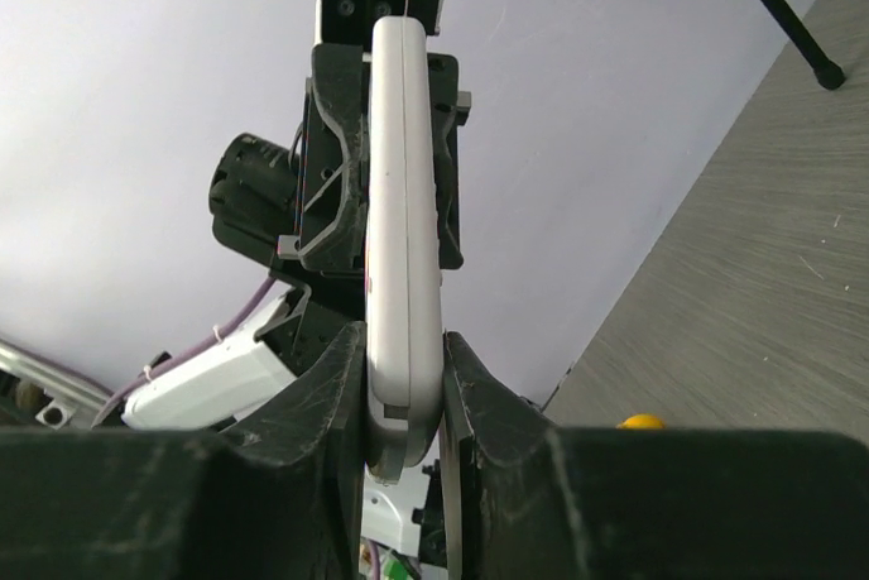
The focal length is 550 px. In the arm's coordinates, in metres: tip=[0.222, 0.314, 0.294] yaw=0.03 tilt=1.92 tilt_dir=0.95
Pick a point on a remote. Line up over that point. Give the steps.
Remote: at (402, 228)
Going straight down, the gripper lands: below the picture
Error right in the picture ≈ 0.027 m
Error up in the picture ≈ -0.015 m (as if seen from straight overhead; perspective puts the point's pixel above the landing spot)
Picture right, in the arm's axes = (cos(yaw), sin(yaw)) = (cos(0.03), sin(0.03)) = (1.000, 0.030)
Picture up, in the arm's axes = (-sin(yaw), cos(yaw)) = (-0.030, 1.000)
Move = error right × picture right + error up × picture up = 0.027 × (1.000, 0.030) + (-0.015) × (-0.030, 1.000) = (0.027, -0.014) m
New position = tip + move = (0.222, 0.314) + (0.027, -0.014) = (0.249, 0.300) m
Length of the move = √(0.027² + (-0.014)²) = 0.030 m
Already lined up (within 0.02 m)? 0.030 ≥ 0.02, so no
